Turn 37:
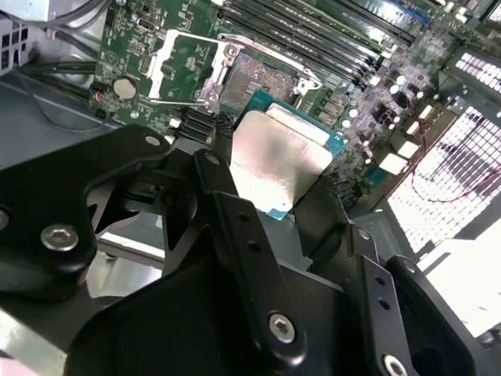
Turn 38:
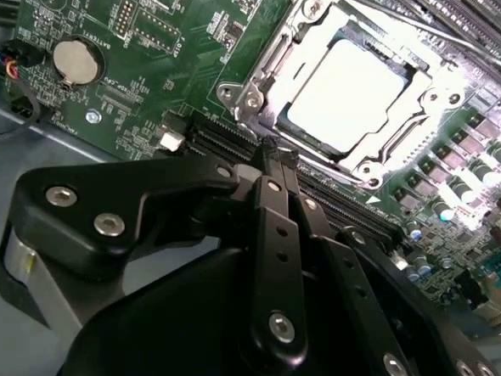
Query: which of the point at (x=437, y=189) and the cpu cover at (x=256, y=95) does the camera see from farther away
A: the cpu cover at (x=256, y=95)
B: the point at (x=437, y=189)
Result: B
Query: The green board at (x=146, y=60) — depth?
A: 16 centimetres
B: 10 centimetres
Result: A
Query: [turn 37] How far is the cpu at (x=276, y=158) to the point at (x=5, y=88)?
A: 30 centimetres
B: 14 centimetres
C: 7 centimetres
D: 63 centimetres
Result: A
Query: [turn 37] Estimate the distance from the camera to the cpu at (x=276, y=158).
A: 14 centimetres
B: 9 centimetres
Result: A
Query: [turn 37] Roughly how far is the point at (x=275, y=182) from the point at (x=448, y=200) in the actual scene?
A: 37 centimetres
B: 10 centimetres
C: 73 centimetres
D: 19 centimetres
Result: D
